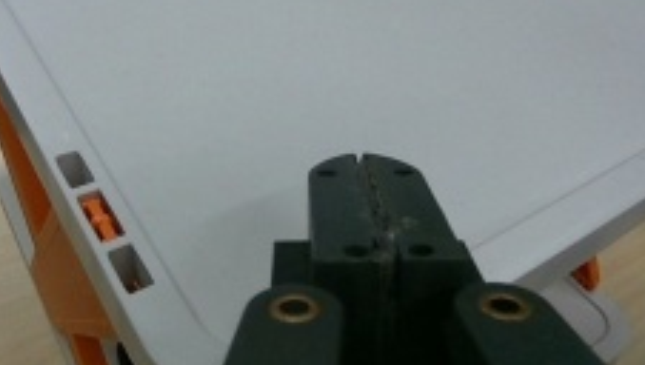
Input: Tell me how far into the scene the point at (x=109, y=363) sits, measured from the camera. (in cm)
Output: 19.1 centimeters
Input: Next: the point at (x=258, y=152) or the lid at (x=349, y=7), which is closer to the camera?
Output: the point at (x=258, y=152)
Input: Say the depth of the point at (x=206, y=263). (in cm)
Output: 9.5 centimeters
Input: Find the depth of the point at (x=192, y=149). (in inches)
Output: 4.4 inches
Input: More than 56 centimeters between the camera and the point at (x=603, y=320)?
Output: no
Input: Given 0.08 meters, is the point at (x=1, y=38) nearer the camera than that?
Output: no
